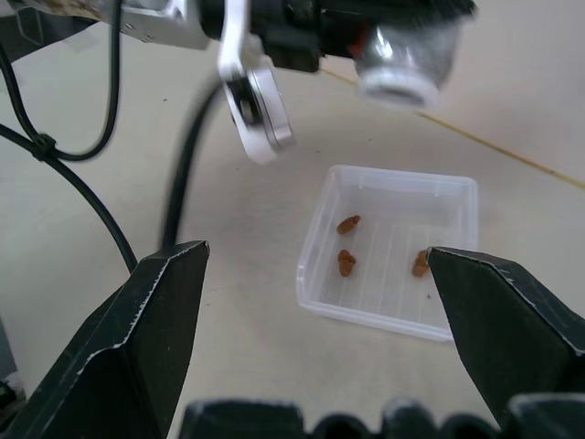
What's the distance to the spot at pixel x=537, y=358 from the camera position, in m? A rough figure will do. Approx. 0.06 m.
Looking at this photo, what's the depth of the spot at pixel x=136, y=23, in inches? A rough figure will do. Approx. 8 in.
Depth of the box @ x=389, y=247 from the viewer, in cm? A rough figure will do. Approx. 26 cm.
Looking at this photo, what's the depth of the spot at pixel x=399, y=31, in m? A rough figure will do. Approx. 0.15 m.
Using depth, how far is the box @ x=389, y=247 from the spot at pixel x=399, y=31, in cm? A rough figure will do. Approx. 15 cm.
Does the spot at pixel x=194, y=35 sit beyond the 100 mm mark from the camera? Yep.
